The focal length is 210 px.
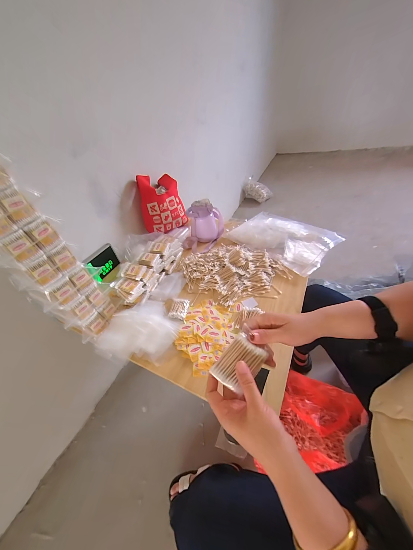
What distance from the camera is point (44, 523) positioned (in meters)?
0.742

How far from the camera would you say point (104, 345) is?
61.0 centimetres

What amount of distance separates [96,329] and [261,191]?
218.9cm

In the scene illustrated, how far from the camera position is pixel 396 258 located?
1231mm

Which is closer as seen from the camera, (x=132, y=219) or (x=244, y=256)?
(x=244, y=256)

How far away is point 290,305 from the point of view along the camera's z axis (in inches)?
25.27

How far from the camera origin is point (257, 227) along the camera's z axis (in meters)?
0.895

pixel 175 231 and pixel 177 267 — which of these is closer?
pixel 177 267

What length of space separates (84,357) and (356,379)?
1170 mm

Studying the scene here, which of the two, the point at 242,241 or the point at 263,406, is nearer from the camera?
the point at 263,406

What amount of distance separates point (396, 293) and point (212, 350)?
41.2 centimetres

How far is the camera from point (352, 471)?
0.361m

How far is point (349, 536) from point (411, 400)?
0.146m

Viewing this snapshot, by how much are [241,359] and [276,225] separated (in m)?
0.696

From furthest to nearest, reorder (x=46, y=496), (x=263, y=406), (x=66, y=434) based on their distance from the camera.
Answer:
(x=66, y=434) → (x=46, y=496) → (x=263, y=406)

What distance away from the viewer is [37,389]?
94.6 cm

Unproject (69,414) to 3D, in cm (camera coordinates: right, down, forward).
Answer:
(-62.8, 64.4, 95.1)

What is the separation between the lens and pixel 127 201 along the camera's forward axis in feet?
3.245

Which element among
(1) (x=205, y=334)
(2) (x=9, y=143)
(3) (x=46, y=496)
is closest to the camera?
(1) (x=205, y=334)

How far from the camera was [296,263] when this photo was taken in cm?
73.5

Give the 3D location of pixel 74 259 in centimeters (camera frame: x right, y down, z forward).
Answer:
(-36.8, -4.3, 57.8)

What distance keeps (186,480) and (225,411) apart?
2.254 ft

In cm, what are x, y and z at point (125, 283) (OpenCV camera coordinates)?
(-26.9, 2.7, 68.2)
